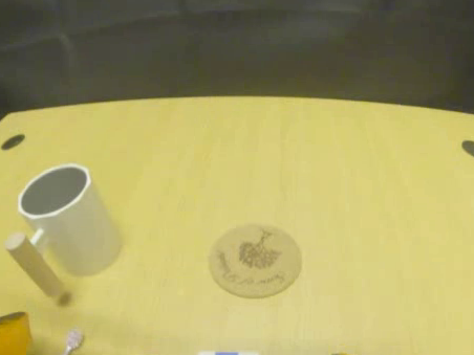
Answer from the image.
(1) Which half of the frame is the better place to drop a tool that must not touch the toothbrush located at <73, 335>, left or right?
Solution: Right
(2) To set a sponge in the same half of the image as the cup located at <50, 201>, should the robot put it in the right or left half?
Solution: Left
